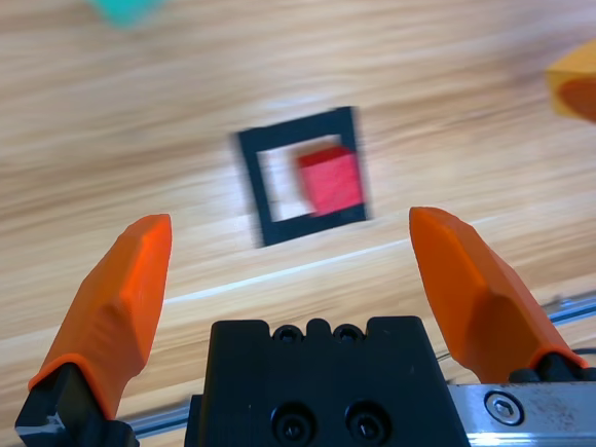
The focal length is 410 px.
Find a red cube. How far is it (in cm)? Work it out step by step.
Position in the image: (330, 170)
Opposite edges: (323, 150), (340, 208)
Apparent span = sqrt((340 - 323)**2 + (208 - 150)**2) = 60 px
Real span ~ 4.7 cm
Depth = focal length * real span / apparent span = 410 * 4.7 / 60 = 32.1 cm
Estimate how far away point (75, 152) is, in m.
0.31
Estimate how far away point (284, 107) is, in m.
0.32
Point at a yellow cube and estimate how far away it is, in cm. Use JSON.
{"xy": [571, 76], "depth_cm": 26.9}
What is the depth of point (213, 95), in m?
0.31
